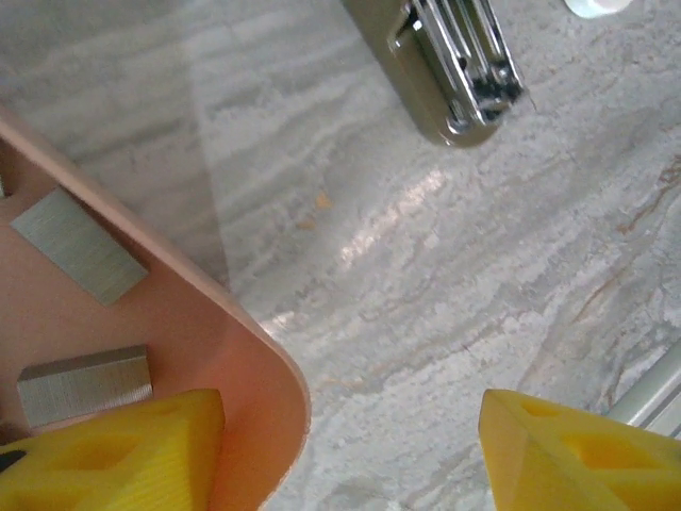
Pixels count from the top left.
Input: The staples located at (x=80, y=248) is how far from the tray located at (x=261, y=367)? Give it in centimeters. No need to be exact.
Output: 5
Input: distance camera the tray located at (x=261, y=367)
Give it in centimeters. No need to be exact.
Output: 11
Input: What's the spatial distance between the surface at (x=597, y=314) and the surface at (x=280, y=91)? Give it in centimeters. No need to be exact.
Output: 15
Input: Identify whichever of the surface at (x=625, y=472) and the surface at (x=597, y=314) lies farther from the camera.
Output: surface at (x=597, y=314)
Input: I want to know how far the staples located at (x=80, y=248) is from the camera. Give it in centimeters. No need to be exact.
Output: 9
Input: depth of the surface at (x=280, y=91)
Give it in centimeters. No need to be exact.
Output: 10
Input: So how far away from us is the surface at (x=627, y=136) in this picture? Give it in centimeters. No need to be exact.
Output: 15
